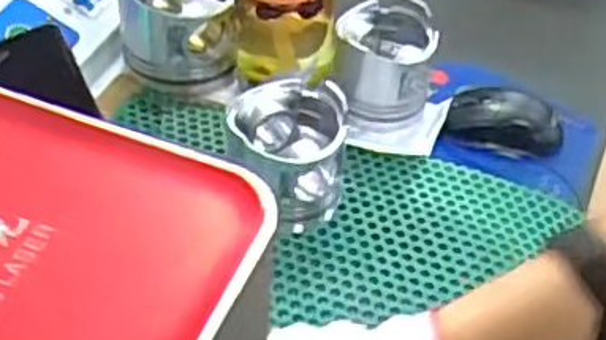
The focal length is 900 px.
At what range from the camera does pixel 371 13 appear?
85.0 centimetres

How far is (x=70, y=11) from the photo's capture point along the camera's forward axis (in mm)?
885

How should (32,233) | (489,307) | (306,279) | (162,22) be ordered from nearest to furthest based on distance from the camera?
(32,233) → (489,307) → (306,279) → (162,22)

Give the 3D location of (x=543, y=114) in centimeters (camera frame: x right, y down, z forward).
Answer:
(23.2, -5.3, 84.8)

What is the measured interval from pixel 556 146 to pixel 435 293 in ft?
0.75

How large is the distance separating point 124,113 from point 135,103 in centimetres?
1.3

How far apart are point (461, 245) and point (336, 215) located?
0.348 feet

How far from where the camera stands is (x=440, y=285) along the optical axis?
0.69 meters

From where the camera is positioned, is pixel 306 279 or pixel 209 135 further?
pixel 209 135

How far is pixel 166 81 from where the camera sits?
857 millimetres

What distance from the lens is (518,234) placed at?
2.437ft

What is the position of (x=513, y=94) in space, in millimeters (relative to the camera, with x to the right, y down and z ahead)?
(203, -73, 849)

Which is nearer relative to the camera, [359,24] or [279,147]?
[279,147]

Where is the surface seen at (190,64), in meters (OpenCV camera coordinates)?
(-0.104, -0.099, 0.846)

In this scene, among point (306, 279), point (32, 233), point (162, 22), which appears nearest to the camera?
point (32, 233)

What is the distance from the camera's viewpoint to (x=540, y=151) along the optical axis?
82.5cm

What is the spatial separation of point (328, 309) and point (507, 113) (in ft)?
0.95

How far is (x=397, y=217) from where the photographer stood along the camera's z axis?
0.74 metres

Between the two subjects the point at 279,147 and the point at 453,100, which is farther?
the point at 453,100

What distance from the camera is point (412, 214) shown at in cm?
74.7

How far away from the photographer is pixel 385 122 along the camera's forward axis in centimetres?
84.9

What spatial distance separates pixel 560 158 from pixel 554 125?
3.4 cm

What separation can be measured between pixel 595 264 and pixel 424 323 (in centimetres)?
8.8
